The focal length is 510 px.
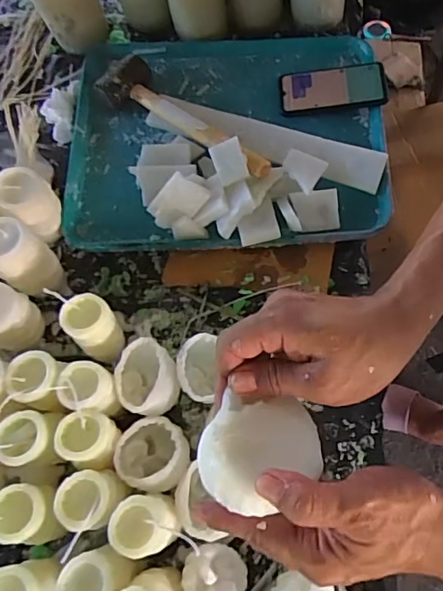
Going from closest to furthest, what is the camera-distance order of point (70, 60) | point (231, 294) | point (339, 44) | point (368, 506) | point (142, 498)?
point (368, 506)
point (142, 498)
point (231, 294)
point (339, 44)
point (70, 60)

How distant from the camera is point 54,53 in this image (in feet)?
2.904

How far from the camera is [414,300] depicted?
32.9 centimetres

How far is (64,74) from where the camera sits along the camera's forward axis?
857mm

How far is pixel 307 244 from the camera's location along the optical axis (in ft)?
2.246

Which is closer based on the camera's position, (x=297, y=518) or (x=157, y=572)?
(x=297, y=518)

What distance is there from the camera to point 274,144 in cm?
71.6

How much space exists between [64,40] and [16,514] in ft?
2.292

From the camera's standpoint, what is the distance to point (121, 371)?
0.614 meters

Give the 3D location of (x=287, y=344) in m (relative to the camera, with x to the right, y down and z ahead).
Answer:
(0.043, 0.030, 0.322)

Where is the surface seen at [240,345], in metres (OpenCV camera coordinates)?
(0.014, 0.031, 0.331)

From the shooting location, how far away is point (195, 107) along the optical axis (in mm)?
759

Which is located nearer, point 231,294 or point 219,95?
point 231,294

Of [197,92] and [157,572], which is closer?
[157,572]

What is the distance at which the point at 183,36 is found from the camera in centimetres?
84.2

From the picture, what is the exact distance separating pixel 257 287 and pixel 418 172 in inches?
19.82

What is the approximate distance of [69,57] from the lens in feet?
2.836

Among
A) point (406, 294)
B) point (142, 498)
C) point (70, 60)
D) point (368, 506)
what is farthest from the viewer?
point (70, 60)

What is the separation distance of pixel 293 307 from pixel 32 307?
1.410 feet

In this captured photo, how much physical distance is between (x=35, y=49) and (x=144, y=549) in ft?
2.577

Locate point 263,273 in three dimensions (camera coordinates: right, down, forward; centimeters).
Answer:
(6.0, -3.1, 69.2)

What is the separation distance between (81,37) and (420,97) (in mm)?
751

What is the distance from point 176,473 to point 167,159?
41.3cm
